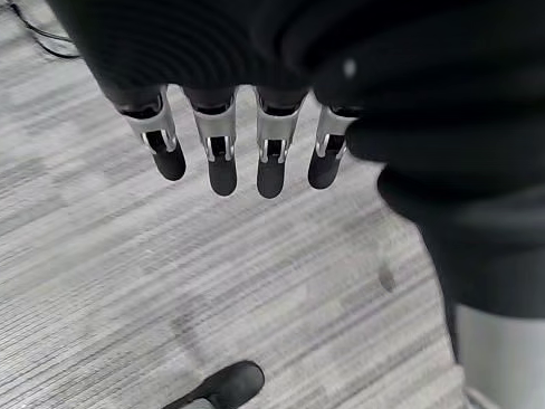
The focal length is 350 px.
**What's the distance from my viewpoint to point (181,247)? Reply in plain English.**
From the viewpoint of this photo, point (181,247) is 59.9 cm away.

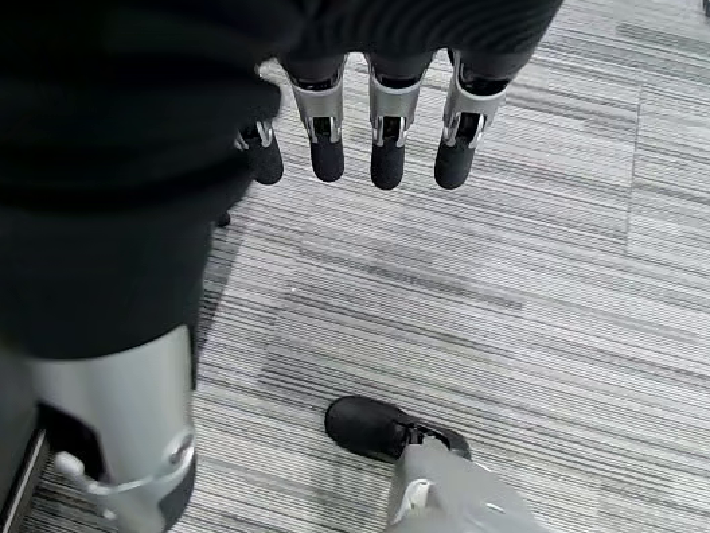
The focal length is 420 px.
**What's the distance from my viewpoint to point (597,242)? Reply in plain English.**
From the viewpoint of this photo, point (597,242) is 60.0 cm away.

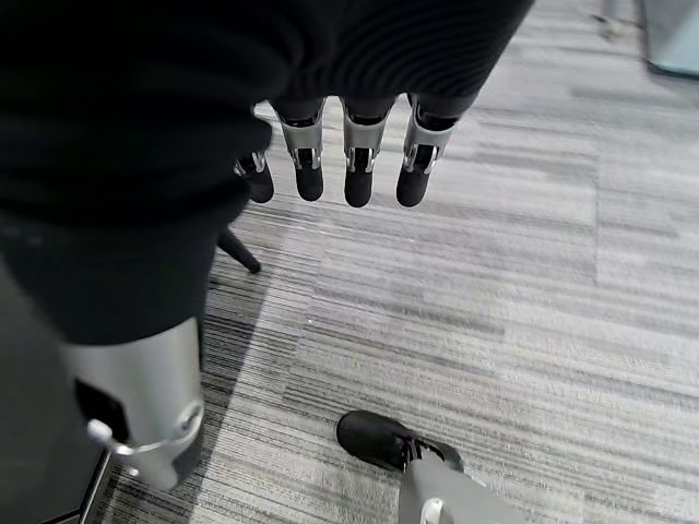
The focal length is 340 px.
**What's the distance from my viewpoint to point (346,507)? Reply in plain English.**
From the viewpoint of this photo, point (346,507) is 50.1 cm away.

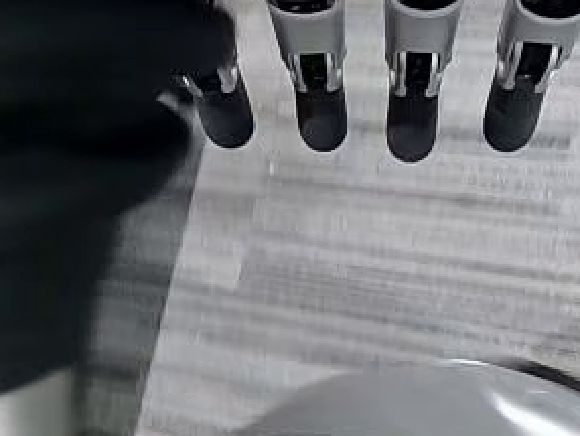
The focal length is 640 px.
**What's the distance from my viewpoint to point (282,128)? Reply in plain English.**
From the viewpoint of this photo, point (282,128) is 73.7 cm away.

